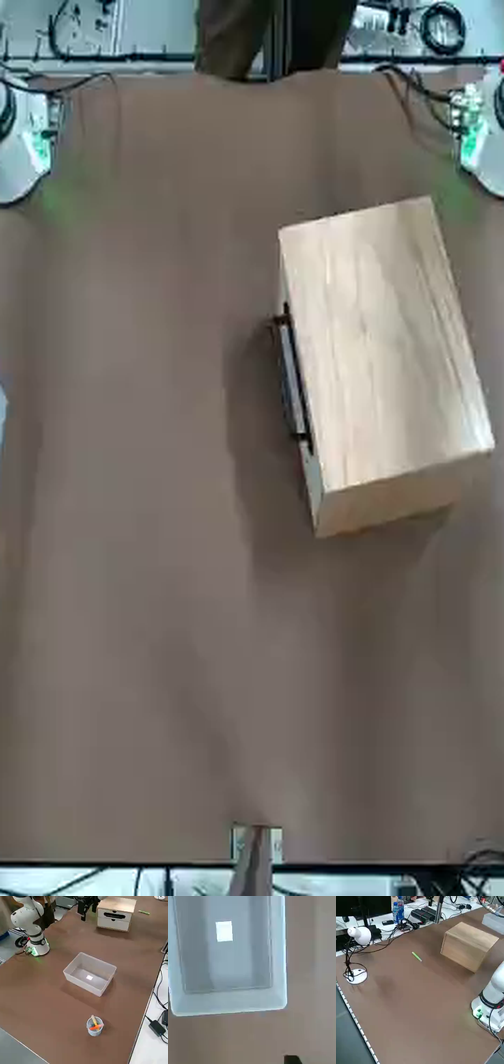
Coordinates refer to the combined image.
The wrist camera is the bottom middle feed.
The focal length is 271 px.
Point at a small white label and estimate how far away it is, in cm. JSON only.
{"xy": [224, 932], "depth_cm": 61.2}
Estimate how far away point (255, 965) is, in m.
0.63
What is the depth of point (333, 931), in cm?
60.6
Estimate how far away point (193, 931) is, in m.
0.61
